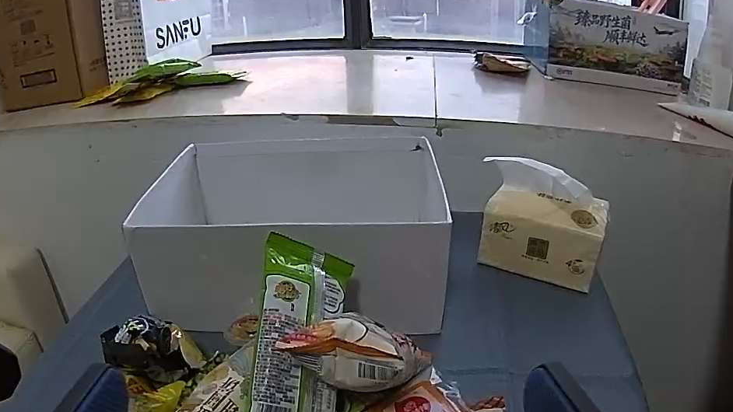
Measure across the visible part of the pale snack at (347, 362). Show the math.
Physical span ≈ 4.8 cm
Opposite edges: (336, 388), (368, 318)
Span in pixels = sqrt((368 - 336)^2 + (388 - 318)^2) = 77 px
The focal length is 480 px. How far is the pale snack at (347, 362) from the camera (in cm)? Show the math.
Depth = focal length * physical span / span in pixels = 480 * 4.8 / 77 = 29.9 cm
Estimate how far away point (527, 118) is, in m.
0.586
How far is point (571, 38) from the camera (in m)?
0.741
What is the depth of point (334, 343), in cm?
28.2
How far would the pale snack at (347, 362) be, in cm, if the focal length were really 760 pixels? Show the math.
Depth = focal length * physical span / span in pixels = 760 * 4.8 / 77 = 47.4 cm
